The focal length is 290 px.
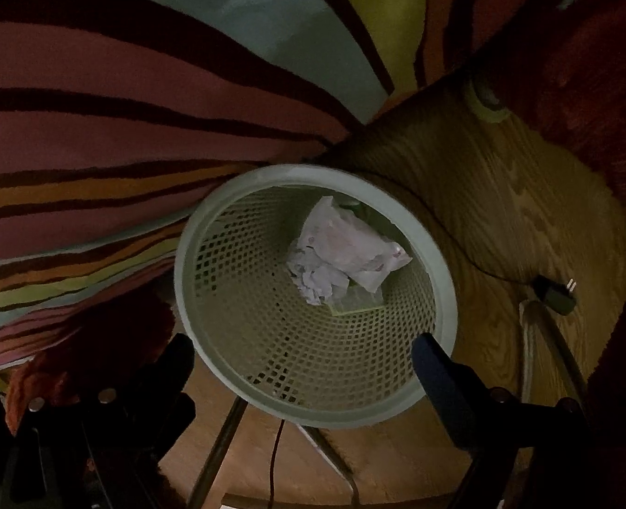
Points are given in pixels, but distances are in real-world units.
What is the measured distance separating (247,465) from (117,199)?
941mm

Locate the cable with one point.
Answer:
[475, 264]

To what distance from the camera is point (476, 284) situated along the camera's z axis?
15.22 inches

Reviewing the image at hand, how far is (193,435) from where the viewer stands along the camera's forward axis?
74.5 cm

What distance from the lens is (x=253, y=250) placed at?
34.2 centimetres

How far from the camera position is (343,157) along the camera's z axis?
0.395 metres

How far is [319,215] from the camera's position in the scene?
0.989ft

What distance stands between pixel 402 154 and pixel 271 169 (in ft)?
0.823

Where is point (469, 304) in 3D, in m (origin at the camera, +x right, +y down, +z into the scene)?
(0.248, 0.078, 0.398)

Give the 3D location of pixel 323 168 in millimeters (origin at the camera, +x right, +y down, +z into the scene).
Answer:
(7, -56, 182)

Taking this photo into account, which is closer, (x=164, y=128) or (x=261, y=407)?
(x=164, y=128)

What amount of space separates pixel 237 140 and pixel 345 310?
0.311m

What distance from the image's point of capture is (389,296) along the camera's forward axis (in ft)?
1.257

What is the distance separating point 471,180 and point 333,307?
272mm

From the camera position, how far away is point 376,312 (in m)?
0.390

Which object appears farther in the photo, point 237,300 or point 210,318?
point 237,300

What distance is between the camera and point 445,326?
19.2cm

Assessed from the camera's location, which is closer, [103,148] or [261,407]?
[103,148]
